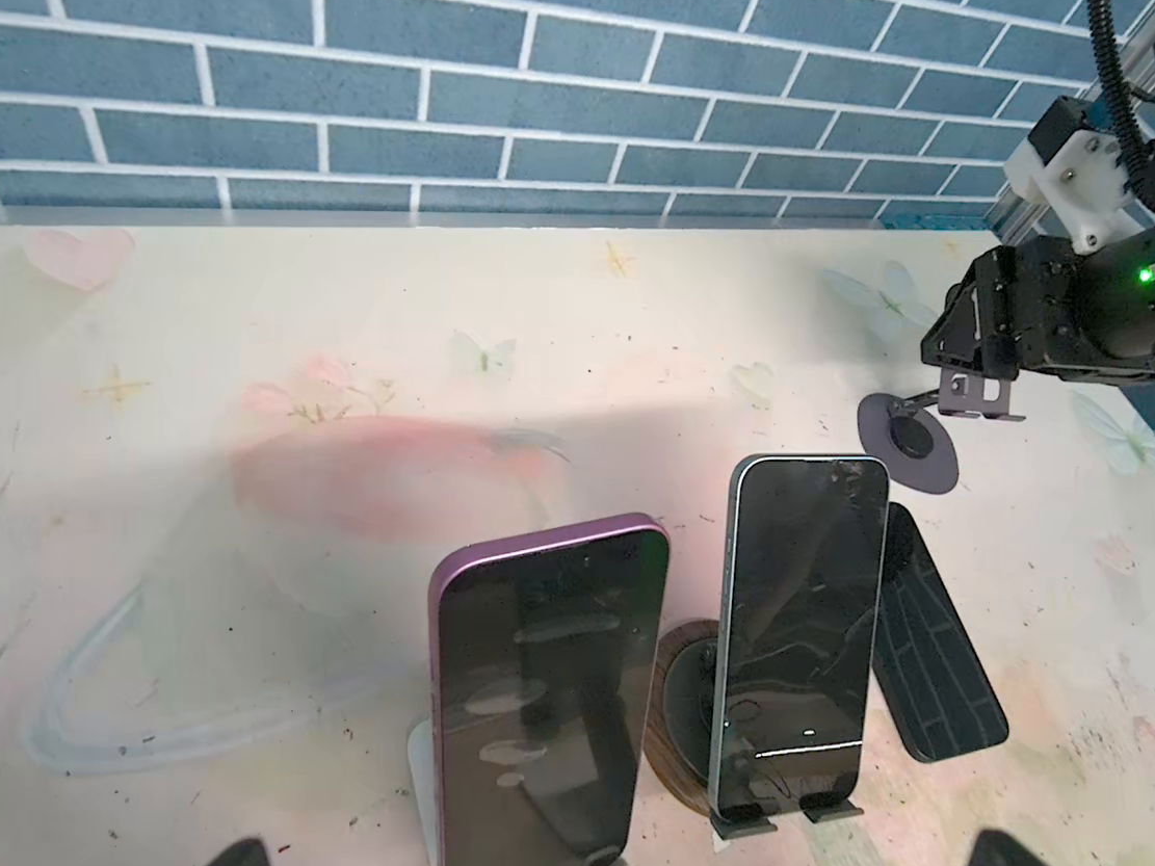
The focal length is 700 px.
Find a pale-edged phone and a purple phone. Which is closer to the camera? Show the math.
Pale-edged phone: at (803, 521), depth ~ 27.7 cm
Purple phone: at (547, 603), depth ~ 19.2 cm
Depths: 19.2 < 27.7
Closer: purple phone
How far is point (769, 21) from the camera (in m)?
0.480
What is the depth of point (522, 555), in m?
0.181
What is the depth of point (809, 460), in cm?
27.4
